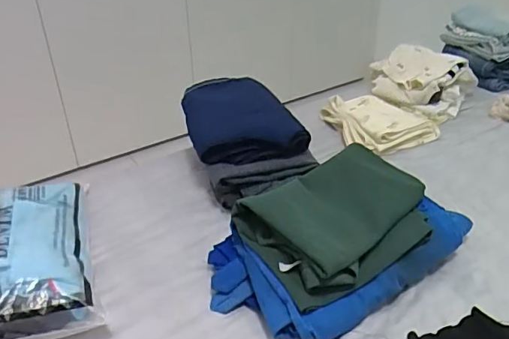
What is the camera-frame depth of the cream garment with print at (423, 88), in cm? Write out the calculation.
Edges: (370, 64), (462, 103)
True span across the line of sight ≈ 24.6 cm
Apparent span = sqrt((462 - 370)^2 + (103 - 64)^2) = 100 px
Focal length ≈ 490 px
Depth = focal length * true span / apparent span = 490 * 24.6 / 100 = 120.5 cm
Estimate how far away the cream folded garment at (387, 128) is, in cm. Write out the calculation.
Edges: (321, 108), (435, 139)
True span across the line of sight ≈ 26.5 cm
Apparent span = sqrt((435 - 321)^2 + (139 - 108)^2) = 118 px
Depth = focal length * true span / apparent span = 490 * 26.5 / 118 = 110.0 cm
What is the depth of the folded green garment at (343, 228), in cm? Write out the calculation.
Edges: (264, 262), (423, 184)
True span across the line of sight ≈ 26.5 cm
Apparent span = sqrt((423 - 264)^2 + (262 - 184)^2) = 177 px
Depth = focal length * true span / apparent span = 490 * 26.5 / 177 = 73.4 cm
